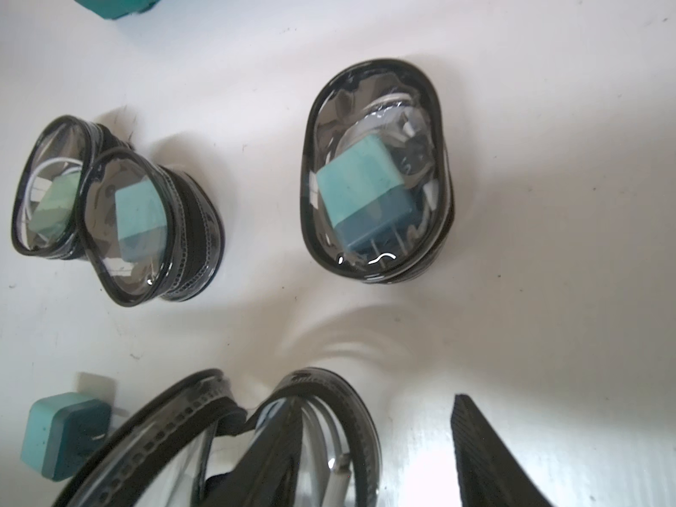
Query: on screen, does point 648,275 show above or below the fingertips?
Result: Point 648,275 appears above the fingertips in the shot.
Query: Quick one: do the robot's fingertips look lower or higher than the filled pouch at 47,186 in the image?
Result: The robot's fingertips are lower in the image.
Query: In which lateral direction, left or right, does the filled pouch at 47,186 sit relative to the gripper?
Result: Pretty sure it's left.
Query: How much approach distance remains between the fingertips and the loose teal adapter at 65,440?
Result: Roughly 5.6 cm.
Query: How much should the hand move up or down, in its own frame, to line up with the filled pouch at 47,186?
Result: Move the gripper 3.0 cm up.
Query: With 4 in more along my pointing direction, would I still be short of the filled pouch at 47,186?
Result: yes
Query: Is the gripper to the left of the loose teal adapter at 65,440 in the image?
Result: no
